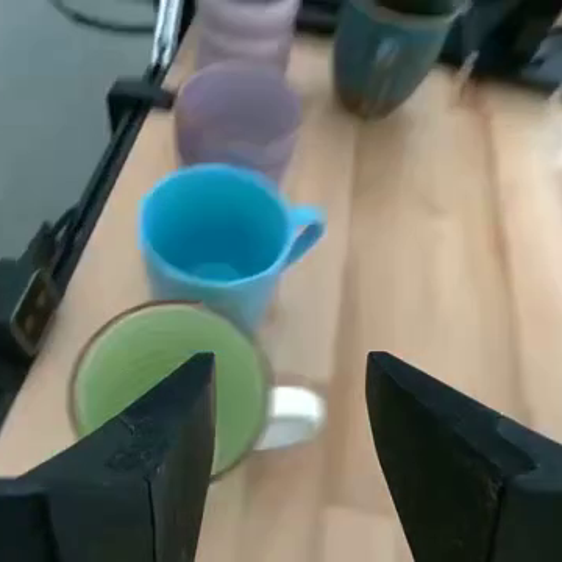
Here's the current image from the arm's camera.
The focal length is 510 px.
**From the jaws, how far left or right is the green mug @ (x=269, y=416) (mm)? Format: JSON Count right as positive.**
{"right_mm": -2}

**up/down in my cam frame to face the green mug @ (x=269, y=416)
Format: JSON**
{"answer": "down"}

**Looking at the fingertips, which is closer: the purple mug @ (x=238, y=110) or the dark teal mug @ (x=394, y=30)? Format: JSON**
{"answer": "purple mug"}

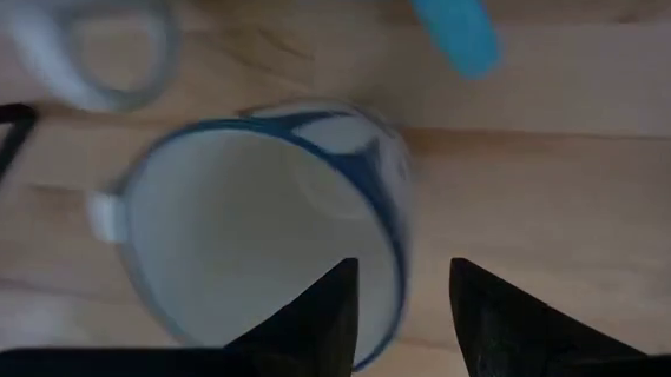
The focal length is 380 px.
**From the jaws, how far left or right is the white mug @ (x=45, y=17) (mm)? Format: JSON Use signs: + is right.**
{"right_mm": -108}

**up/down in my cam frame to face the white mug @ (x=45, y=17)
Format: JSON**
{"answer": "up"}

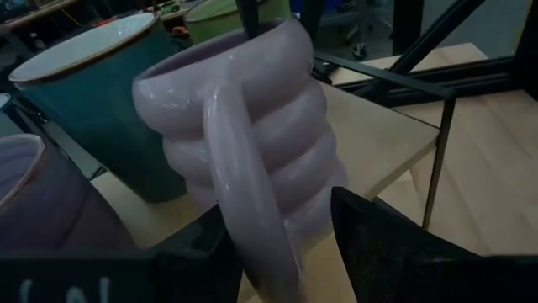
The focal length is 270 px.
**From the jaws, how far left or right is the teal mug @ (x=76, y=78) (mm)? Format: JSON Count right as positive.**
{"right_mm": -113}

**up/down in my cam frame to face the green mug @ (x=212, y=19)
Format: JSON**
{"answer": "up"}

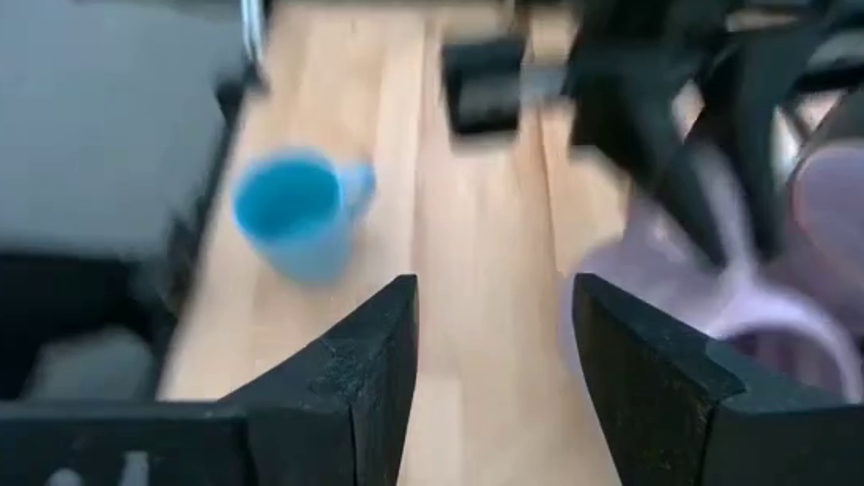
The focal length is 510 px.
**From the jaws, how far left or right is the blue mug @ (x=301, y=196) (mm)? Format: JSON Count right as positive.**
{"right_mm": -148}

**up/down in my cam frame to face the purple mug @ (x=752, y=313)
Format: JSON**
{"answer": "down"}

